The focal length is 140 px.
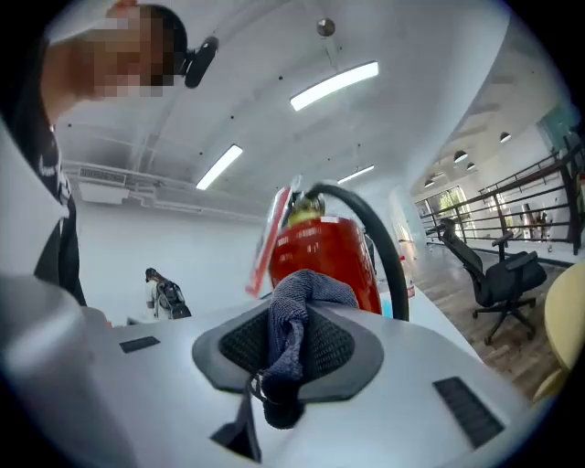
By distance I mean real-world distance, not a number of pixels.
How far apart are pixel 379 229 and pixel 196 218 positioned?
413.1cm

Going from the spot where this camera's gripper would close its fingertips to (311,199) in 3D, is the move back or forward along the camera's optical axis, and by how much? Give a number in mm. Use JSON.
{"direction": "forward", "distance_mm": 60}

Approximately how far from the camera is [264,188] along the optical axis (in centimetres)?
490.0

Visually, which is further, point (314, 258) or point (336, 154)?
point (336, 154)

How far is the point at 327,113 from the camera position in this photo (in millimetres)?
2466

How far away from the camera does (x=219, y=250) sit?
12.034 ft

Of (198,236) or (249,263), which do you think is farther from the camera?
(249,263)

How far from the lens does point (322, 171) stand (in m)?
4.756

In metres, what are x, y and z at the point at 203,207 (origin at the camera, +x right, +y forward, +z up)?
(-2.205, 3.097, 0.630)

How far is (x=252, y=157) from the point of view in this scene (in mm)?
3268

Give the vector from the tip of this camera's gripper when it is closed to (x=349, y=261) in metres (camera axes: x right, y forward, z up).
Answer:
(0.061, 0.014, 0.026)

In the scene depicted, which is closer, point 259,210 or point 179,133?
point 179,133

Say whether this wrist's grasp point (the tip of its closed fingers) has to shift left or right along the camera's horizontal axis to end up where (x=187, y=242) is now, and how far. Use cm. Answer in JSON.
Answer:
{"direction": "left", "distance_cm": 253.0}

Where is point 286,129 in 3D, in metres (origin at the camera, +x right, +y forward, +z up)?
(-0.109, 2.702, 2.327)

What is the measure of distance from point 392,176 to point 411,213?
1502mm

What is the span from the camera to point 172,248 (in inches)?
100.94

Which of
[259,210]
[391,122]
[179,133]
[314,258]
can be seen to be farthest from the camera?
[259,210]

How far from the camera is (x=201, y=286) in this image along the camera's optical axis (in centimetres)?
291.8

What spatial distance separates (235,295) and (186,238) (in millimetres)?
2094

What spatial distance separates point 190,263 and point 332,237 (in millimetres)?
3755

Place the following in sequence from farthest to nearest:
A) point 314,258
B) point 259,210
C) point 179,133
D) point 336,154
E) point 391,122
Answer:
point 259,210 > point 336,154 > point 391,122 > point 179,133 > point 314,258

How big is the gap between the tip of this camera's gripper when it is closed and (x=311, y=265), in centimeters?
3.6

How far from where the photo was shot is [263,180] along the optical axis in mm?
4402

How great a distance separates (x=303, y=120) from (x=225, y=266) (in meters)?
4.237

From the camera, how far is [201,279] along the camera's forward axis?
9.768 ft

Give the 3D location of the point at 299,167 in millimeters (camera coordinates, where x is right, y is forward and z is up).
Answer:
(262, 4293, 2120)

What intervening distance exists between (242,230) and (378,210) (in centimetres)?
501.3
